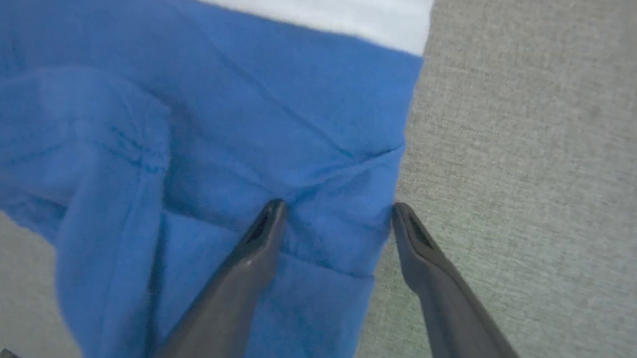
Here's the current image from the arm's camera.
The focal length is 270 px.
How far is point 416,76 located from point 295,45 in millimetres? Write numbers in words.
Answer:
forty-nine millimetres
Please tell me the depth of point 306,207 as seen from the camera. [millimetres] Write numbers in words.
Answer:
one hundred five millimetres
What's the z-distance of point 51,346 from the camera in millimetres? Write numbers in words.
Answer:
one hundred thirty-seven millimetres
Judge whether point 364,9 lies more than 70 millimetres away from the camera.
Answer:
yes
Tell me how far into the scene point 384,20 sits, measured from the camera. [millimetres] Write numbers in words.
Answer:
one hundred five millimetres
